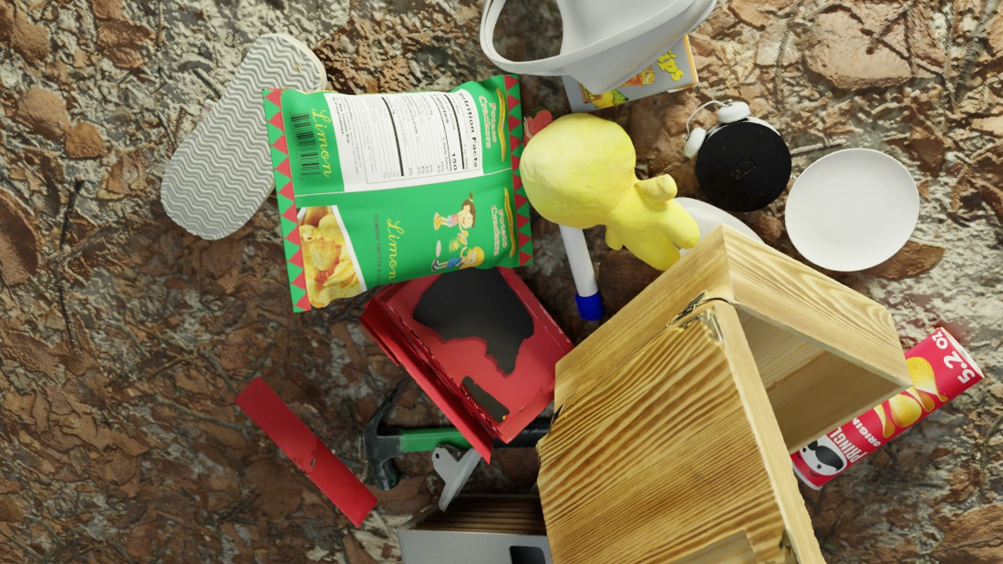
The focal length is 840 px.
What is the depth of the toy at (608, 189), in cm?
82.1
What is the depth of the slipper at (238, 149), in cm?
88.5
